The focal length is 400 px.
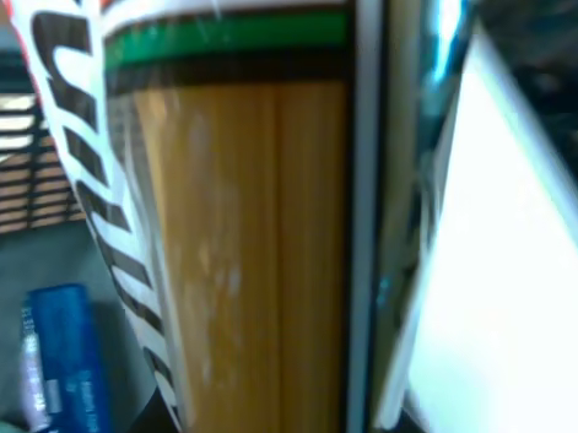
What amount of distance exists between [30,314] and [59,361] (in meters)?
0.047

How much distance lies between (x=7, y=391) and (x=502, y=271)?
1.496ft

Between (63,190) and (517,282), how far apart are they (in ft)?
1.346

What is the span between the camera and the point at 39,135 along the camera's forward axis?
11.41 inches

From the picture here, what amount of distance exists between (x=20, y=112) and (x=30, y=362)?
192mm

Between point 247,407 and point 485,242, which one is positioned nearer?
point 247,407

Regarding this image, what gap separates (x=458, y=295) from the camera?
14.99 inches

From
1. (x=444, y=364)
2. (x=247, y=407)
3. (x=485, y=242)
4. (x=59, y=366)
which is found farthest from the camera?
(x=444, y=364)

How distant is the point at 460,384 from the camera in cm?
38.7

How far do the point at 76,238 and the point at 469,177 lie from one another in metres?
0.409

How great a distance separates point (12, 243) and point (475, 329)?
0.457 m

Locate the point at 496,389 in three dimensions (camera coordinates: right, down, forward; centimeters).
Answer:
(18.8, 15.7, 36.4)

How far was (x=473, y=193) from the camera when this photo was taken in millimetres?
362

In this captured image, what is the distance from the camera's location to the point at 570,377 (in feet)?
1.064

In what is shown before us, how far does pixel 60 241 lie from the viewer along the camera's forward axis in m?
0.424

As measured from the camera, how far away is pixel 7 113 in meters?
0.262

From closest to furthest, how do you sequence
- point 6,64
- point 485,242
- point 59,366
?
1. point 6,64
2. point 59,366
3. point 485,242

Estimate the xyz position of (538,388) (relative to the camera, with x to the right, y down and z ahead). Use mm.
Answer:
(210, 145, 340)

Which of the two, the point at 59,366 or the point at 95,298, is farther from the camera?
the point at 95,298

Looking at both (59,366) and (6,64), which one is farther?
(59,366)

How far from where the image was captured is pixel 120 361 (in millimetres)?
409

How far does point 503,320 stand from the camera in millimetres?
354

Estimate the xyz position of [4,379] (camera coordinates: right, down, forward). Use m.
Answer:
(-0.258, 0.148, 0.352)
